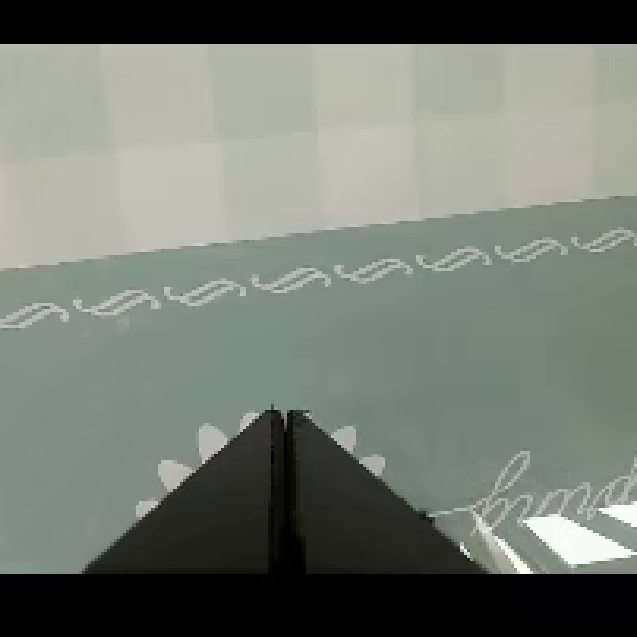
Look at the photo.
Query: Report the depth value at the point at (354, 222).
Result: 12.1 in.
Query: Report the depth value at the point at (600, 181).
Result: 12.9 in.
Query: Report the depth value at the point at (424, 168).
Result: 12.2 in.
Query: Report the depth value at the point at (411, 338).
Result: 12.8 in.
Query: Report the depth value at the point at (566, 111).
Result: 12.5 in.
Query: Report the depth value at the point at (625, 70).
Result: 12.6 in.
